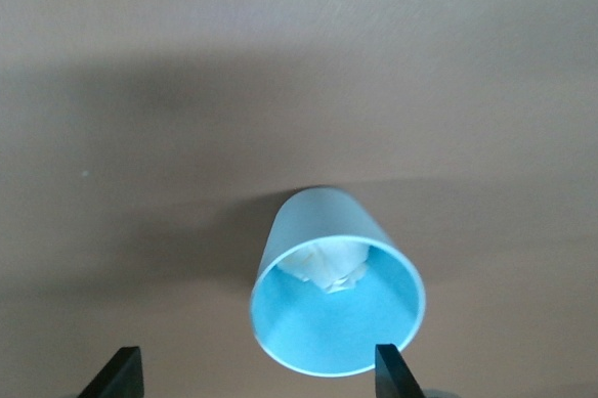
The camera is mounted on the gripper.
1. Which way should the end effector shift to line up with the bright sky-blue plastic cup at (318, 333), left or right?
From what I can see, right.
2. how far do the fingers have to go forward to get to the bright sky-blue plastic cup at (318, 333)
Approx. 48 mm.
